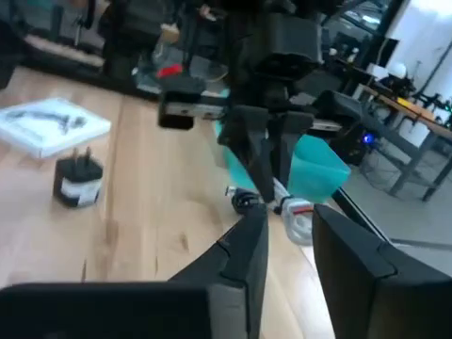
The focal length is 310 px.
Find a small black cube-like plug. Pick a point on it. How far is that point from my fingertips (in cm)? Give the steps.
Where the fingertips would meet: pixel (296, 219), depth ≈ 10.9 cm
Small black cube-like plug: pixel (78, 170), depth ≈ 27.4 cm
Forward = object depth - fingertip depth = 27.4 - 10.9 = 16.5 cm
Right of the fingertips ≈ -17.9 cm
Down from the fingertips ≈ -1.5 cm
Total distance = √(forward² + right² + down²) = √(16.5² + (-17.9)² + (-1.5)²) = 24.4 cm
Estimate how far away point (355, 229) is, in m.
0.08
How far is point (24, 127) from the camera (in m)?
0.33
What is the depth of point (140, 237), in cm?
28.6
